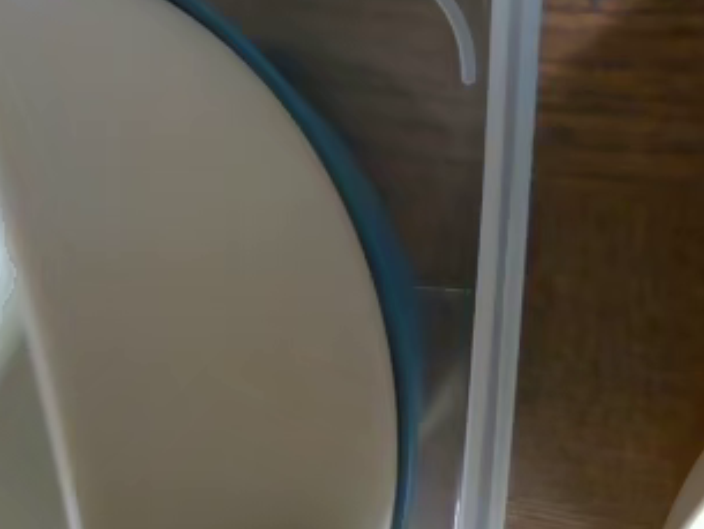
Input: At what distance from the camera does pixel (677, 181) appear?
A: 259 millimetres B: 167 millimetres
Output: B
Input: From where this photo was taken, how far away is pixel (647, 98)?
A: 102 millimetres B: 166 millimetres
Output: B
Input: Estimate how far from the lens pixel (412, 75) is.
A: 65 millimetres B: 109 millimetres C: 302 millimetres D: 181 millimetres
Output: D
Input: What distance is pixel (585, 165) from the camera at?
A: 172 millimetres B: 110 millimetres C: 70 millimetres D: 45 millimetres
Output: A
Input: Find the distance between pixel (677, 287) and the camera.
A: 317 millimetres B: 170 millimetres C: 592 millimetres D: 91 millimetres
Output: B
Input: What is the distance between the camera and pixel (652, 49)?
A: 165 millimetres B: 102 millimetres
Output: A
